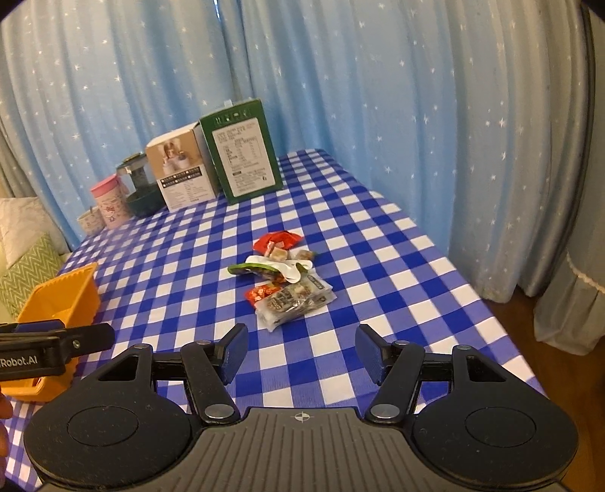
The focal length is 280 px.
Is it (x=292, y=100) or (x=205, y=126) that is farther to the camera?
(x=292, y=100)

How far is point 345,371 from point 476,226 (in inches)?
37.68

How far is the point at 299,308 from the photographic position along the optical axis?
0.304 m

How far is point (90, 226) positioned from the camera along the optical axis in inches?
26.60

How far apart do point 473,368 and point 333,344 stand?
0.691 feet

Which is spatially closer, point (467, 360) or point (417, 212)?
point (467, 360)

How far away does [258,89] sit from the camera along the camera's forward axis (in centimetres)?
72.3

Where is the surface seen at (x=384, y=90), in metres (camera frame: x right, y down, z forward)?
(0.244, -0.506, 0.700)

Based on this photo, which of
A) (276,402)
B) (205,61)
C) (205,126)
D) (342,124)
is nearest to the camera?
(276,402)

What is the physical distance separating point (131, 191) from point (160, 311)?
1.616 ft

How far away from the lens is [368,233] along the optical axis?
41.3cm

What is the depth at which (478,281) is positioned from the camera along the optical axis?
1.064 metres

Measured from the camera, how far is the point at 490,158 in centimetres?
74.1

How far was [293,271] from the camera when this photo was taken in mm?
342

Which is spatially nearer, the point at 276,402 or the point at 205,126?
the point at 276,402

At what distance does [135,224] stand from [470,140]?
104.4 centimetres

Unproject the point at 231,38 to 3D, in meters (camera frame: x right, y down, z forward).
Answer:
(-0.205, -0.653, 0.616)

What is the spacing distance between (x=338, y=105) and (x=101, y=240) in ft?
2.571

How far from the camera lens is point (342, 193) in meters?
0.518

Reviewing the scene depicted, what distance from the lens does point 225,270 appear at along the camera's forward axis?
1.367 feet

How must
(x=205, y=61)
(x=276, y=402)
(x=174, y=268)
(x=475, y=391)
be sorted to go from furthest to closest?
1. (x=205, y=61)
2. (x=174, y=268)
3. (x=276, y=402)
4. (x=475, y=391)

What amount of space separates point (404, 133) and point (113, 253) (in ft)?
2.874

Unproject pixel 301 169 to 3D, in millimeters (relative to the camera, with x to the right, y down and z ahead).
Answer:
(-1, -228, 676)
